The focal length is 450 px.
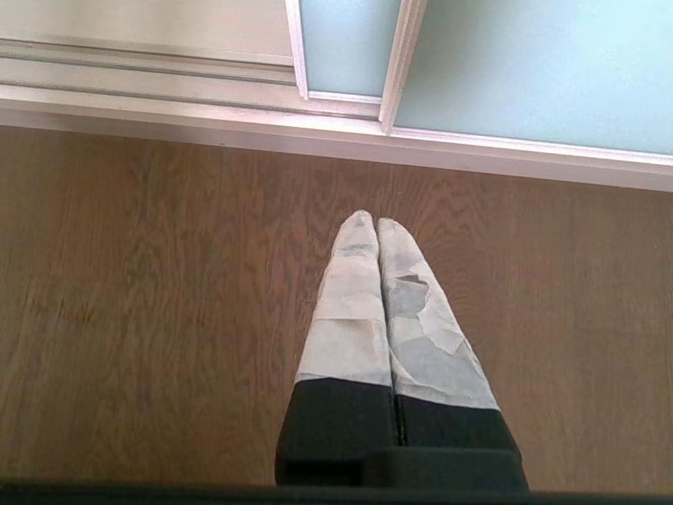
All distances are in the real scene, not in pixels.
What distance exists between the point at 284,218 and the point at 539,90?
349 millimetres

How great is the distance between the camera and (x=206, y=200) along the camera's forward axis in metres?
0.638

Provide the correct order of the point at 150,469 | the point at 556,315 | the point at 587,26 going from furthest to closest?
the point at 556,315 → the point at 150,469 → the point at 587,26

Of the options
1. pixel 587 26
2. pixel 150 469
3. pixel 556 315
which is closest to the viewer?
pixel 587 26

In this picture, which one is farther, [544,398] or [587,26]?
[544,398]

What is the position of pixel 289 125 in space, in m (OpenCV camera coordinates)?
(-0.061, -0.166, 0.597)

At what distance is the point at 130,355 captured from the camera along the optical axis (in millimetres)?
596

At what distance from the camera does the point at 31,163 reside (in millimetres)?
643

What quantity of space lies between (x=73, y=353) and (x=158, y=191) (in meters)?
0.246

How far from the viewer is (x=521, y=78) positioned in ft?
1.487

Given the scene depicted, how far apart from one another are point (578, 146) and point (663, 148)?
0.322 ft

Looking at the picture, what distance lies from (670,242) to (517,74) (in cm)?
39.1

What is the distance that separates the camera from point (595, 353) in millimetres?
615

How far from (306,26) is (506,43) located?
195 millimetres

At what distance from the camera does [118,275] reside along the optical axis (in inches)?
24.25

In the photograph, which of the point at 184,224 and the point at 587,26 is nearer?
the point at 587,26

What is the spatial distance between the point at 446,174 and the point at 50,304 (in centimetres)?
57.6

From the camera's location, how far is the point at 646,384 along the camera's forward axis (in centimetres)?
60.9

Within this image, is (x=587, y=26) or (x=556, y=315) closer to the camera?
(x=587, y=26)

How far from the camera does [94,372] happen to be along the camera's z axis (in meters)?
0.590

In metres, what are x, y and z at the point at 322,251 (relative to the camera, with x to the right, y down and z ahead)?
(-0.019, -0.001, 0.626)

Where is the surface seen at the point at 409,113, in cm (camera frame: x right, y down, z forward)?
(8.5, -16.3, 53.7)

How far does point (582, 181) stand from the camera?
2.137 ft
